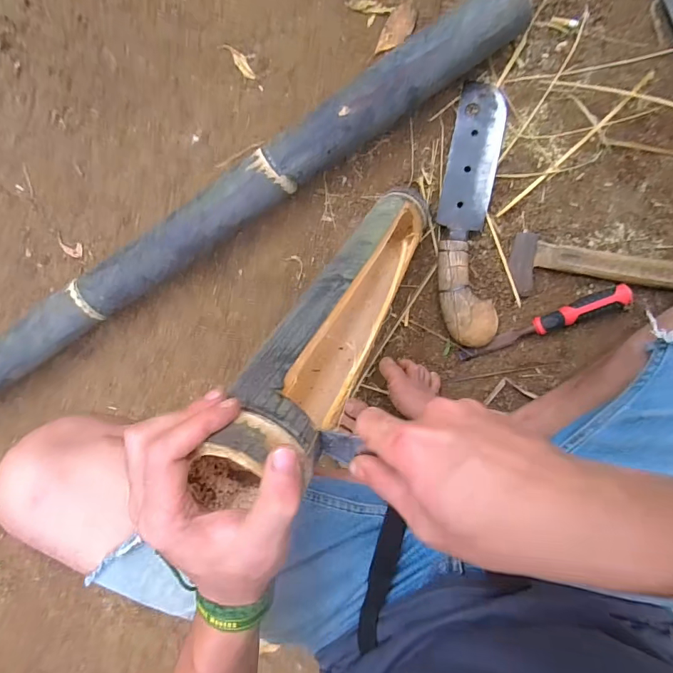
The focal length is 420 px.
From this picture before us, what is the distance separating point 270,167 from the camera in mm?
613

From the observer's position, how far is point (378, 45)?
66.2 centimetres

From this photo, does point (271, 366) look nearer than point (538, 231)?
Yes

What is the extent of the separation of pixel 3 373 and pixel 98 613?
0.49 m

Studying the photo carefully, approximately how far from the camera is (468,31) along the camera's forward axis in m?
0.55

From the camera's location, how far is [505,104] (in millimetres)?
608

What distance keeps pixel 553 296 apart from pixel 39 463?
647 mm

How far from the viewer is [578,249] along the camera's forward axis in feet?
1.92

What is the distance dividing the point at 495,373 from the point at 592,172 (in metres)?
0.31

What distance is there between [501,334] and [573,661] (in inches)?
16.93

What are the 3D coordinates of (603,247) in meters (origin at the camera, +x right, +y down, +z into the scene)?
(0.372, -0.125, 0.582)

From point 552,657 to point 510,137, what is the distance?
61.7cm

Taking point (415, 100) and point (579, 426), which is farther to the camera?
point (415, 100)

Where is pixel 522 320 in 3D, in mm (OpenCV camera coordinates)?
(274, -24, 614)

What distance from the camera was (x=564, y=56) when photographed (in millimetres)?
596

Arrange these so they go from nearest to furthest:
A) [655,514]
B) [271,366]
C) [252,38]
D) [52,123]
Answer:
1. [655,514]
2. [271,366]
3. [252,38]
4. [52,123]

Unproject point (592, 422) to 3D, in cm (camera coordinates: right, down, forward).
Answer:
(24.2, 8.1, 39.5)

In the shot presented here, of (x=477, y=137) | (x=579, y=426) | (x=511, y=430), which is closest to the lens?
(x=511, y=430)

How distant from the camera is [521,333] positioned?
0.61 meters

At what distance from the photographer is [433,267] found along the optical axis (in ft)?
2.10

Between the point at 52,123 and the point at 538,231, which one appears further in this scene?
the point at 52,123

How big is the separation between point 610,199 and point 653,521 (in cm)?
54.2

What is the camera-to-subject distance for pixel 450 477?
0.20 m
